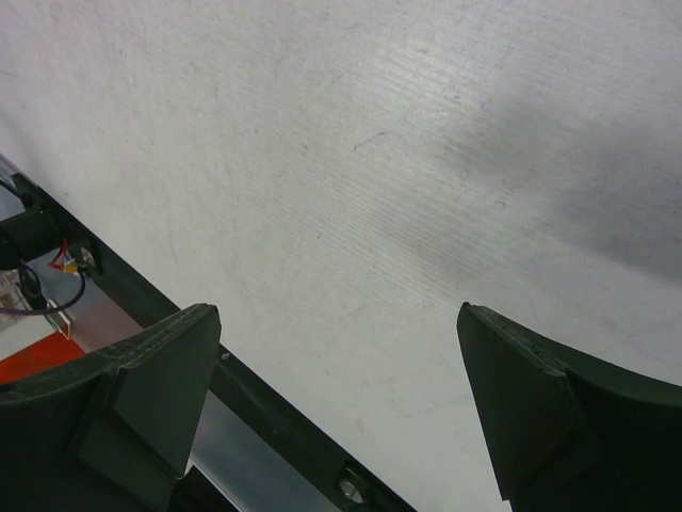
how far is it the surface at (429, 129) to the surface at (348, 438)
Reply in plain English.
Answer:
Estimated: 0.290 m.
Need depth of the surface at (348, 438) from the camera. Reply in plain English.
Answer:
It's 0.369 m away.
Figure out the depth difference between the surface at (282, 405) and the closer surface at (53, 413)
Reply in plain English.
Answer:
Approximately 0.359 m.
Range to the surface at (117, 389)? Reply in plain English.
Answer:
About 0.083 m from the camera.
